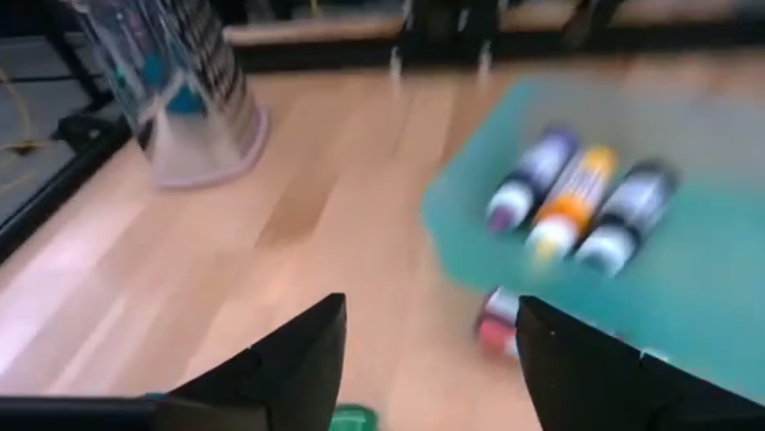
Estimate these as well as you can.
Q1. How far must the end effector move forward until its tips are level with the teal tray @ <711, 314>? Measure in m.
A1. The teal tray @ <711, 314> is 0.141 m ahead.

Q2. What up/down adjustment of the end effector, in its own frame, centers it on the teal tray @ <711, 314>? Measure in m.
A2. The gripper should go 0.082 m down.

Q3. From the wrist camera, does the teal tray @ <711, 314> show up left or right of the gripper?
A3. I'm going with right.

